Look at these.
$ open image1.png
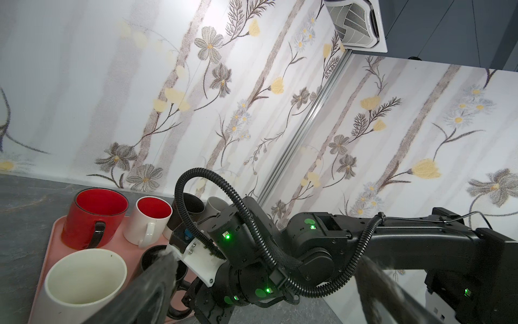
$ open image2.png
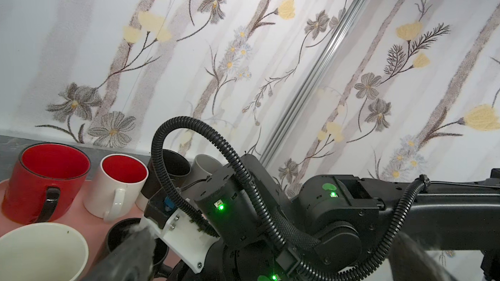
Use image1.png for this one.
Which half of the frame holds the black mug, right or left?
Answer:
left
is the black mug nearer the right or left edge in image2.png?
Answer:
left
